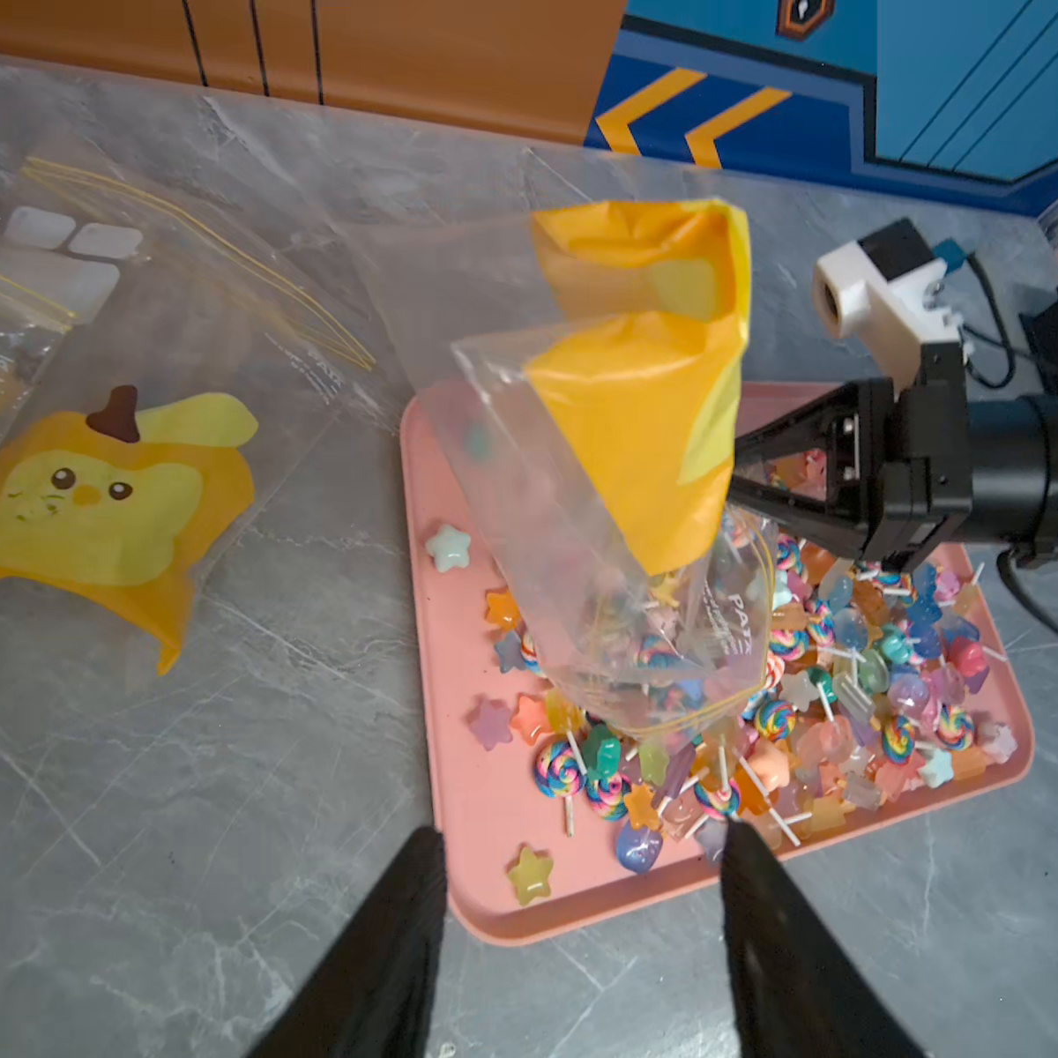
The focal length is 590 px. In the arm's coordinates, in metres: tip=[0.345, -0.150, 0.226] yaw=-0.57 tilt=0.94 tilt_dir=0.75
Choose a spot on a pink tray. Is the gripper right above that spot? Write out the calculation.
Pink tray: at (495, 817)
Spot straight below the gripper: (441, 825)
Gap right in the picture ≈ 0.024 m
Gap up in the picture ≈ 0.003 m
Picture right, in the arm's axes = (cos(yaw), sin(yaw)) = (cos(-0.57), sin(-0.57)) = (0.842, -0.540)
Picture up, in the arm's axes = (-sin(yaw), cos(yaw)) = (0.540, 0.842)
Move = gap right * picture right + gap up * picture up = 0.024 * (0.842, -0.540) + 0.003 * (0.540, 0.842) = (0.022, -0.010) m
Goal = tip + move = (0.345, -0.150) + (0.022, -0.010) = (0.367, -0.160) m
Length of the move = sqrt(0.022^2 + (-0.010)^2) = 0.024 m
Lined up (within 0.02 m)? 0.024 >= 0.02, so no
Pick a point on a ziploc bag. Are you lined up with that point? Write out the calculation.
Ziploc bag: at (561, 394)
Spot straight below the gripper: (441, 825)
Gap right in the picture ≈ -0.007 m (as if seen from straight overhead; perspective puts the point's pixel right of the landing spot)
Gap up in the picture ≈ 0.080 m
Picture right, in the arm's axes = (cos(yaw), sin(yaw)) = (cos(-0.57), sin(-0.57)) = (0.842, -0.540)
Picture up, in the arm's axes = (-sin(yaw), cos(yaw)) = (0.540, 0.842)
Move = gap right * picture right + gap up * picture up = -0.007 * (0.842, -0.540) + 0.080 * (0.540, 0.842) = (0.037, 0.071) m
Goal = tip + move = (0.345, -0.150) + (0.037, 0.071) = (0.382, -0.079) m
Length of the move = sqrt(0.037^2 + 0.071^2) = 0.080 m
Lined up (within 0.02 m)? 0.080 >= 0.02, so no
